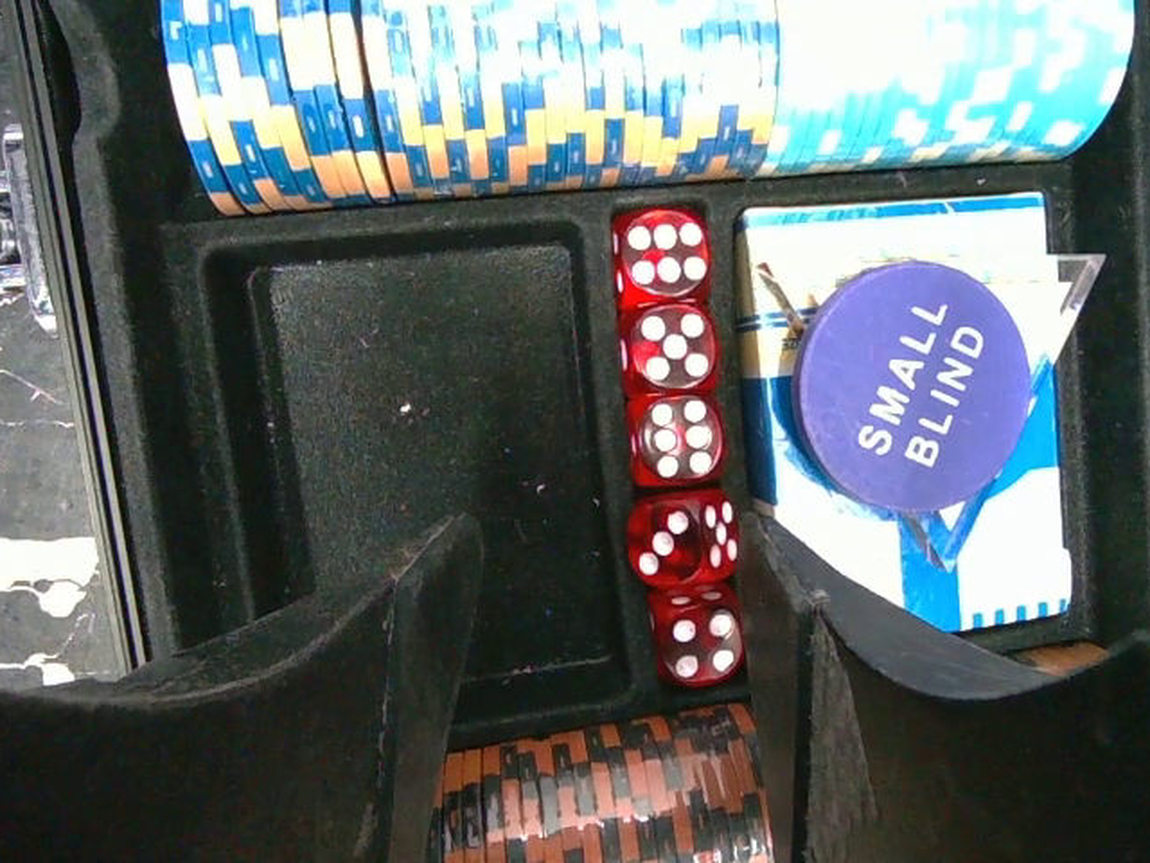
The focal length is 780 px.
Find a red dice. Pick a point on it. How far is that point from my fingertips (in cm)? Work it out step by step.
Where the fingertips would meet: at (603, 532), depth: about 14.9 cm
Red dice: at (692, 612), depth: about 15.6 cm
Forward = object depth - fingertip depth = 15.6 - 14.9 = 0.7 cm
Right of the fingertips: about 1.7 cm
Down from the fingertips: about 1.7 cm
Total distance = sqrt(forward^2 + right^2 + down^2) = sqrt(0.7^2 + 1.7^2 + 1.7^2) = 2.5 cm
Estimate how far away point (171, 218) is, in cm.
13.5
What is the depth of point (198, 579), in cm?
13.4
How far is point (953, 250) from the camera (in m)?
0.16
